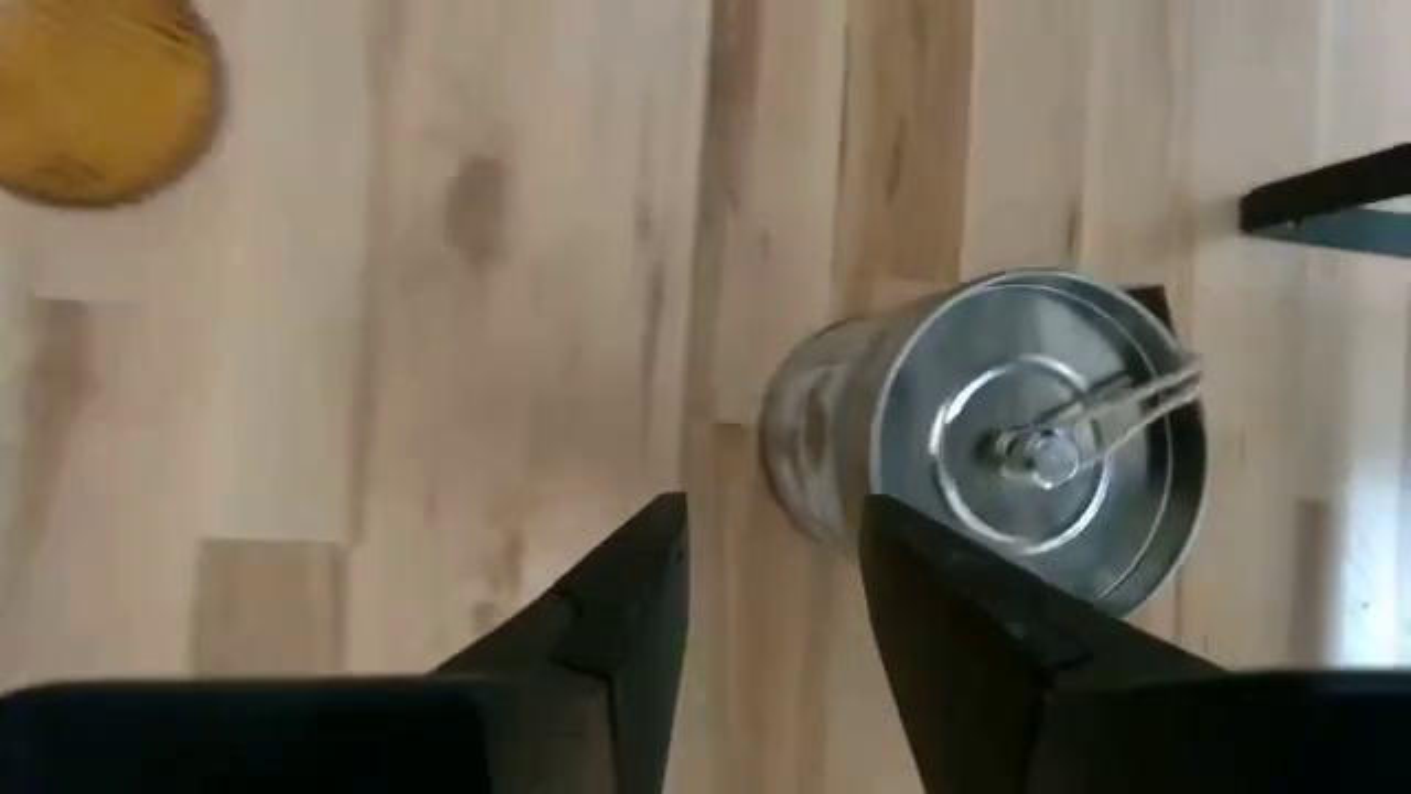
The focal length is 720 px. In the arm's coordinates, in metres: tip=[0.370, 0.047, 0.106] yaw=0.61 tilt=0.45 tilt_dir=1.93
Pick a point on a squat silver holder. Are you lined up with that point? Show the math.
Squat silver holder: pixel (995, 431)
Where the gripper would land: (711, 486)
Offset right in the picture ≈ 0.046 m
Offset up in the picture ≈ 0.014 m
Picture right, in the arm's axes = (cos(yaw), sin(yaw)) = (cos(0.61), sin(0.61)) = (0.820, 0.573)
Picture up, in the arm's axes = (-sin(yaw), cos(yaw)) = (-0.573, 0.820)
Move = offset right · picture right + offset up · picture up = 0.046 · (0.820, 0.573) + 0.014 · (-0.573, 0.820) = (0.030, 0.038) m
Target = tip + move = (0.370, 0.047) + (0.030, 0.038) = (0.400, 0.085) m
Distance to move = √(0.030² + 0.038²) = 0.048 m
Lined up (within 0.02 m)? 0.048 ≥ 0.02, so no
